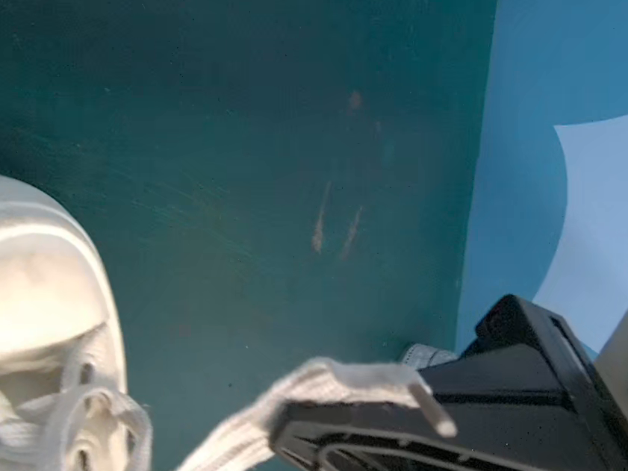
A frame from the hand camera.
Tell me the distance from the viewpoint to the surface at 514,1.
Approximately 61.8 centimetres.

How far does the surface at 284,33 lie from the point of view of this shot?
Approximately 33.1 centimetres.

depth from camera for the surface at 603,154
Approximately 59.0 centimetres.

